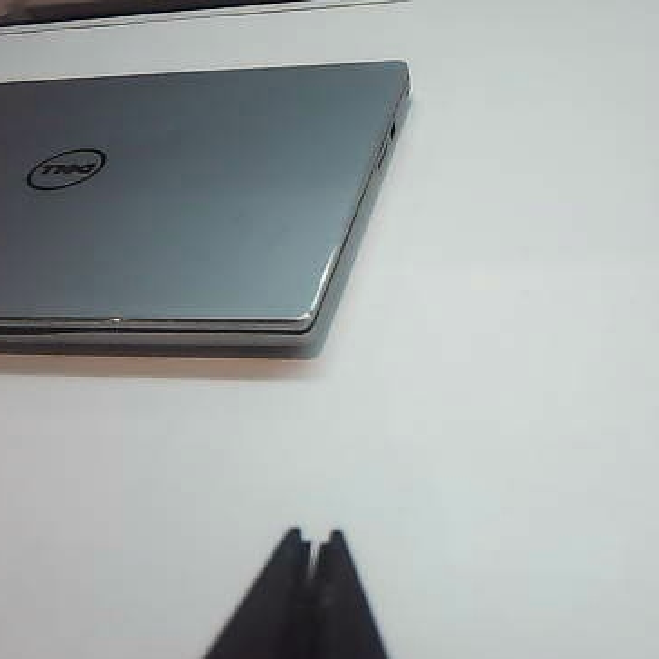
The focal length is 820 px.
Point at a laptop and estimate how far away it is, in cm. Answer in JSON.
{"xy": [143, 210], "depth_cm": 38.0}
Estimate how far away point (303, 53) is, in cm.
56.2
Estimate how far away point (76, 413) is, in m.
0.307
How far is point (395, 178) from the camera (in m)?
0.412
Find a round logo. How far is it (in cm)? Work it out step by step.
Position in the image: (71, 165)
Edge pixels: (27, 182), (104, 156)
Apparent span = √((104 - 27)² + (182 - 156)²) = 81 px
Actual span ≈ 4.0 cm
Distance from the camera = focal length × actual span / apparent span = 820 × 4.0 / 81 = 40.5 cm
